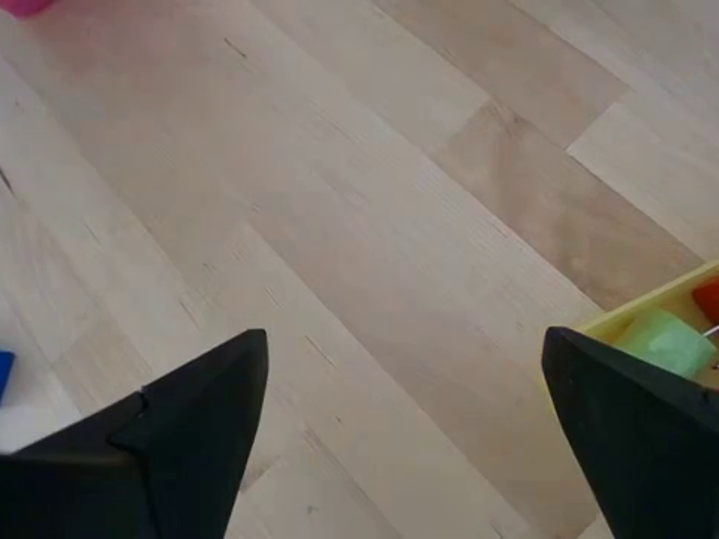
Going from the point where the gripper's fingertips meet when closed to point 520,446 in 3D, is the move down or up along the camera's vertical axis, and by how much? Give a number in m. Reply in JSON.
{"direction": "down", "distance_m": 0.061}

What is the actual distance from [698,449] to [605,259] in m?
0.18

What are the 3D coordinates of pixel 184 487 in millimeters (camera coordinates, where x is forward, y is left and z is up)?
(69, 25, -31)

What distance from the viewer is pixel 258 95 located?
28.7 centimetres

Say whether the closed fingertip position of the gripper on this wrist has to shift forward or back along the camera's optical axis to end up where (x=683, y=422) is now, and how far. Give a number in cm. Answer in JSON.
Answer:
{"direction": "back", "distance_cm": 4.4}

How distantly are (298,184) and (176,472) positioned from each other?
216 mm

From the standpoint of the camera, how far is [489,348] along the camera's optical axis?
0.23 m

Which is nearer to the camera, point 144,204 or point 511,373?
point 511,373

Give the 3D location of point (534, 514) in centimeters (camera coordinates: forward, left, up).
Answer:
(21.1, -7.7, -10.7)

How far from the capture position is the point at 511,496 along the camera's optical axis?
0.21 m

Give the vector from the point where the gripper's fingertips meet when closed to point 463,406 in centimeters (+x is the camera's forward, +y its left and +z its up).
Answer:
(11.8, -3.6, -4.5)

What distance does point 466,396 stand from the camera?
0.23 meters

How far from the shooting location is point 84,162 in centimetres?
30.5

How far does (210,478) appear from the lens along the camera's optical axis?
7.7cm

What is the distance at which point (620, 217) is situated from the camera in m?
0.23

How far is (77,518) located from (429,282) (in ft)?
0.67

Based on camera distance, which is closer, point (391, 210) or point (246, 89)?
point (391, 210)

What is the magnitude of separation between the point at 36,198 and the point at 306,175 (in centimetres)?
17.8

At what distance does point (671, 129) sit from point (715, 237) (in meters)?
0.06

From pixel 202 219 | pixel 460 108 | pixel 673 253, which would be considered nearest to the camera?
pixel 673 253

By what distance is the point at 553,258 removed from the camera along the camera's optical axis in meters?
0.23

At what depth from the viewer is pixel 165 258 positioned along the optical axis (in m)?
0.28

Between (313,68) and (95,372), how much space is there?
0.21m

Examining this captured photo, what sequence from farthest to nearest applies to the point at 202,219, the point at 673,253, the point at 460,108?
the point at 202,219, the point at 460,108, the point at 673,253

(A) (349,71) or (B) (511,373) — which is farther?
(A) (349,71)

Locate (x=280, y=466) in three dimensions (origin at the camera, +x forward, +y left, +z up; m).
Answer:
(0.240, 0.039, -0.097)

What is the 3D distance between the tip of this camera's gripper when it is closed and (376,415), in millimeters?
136
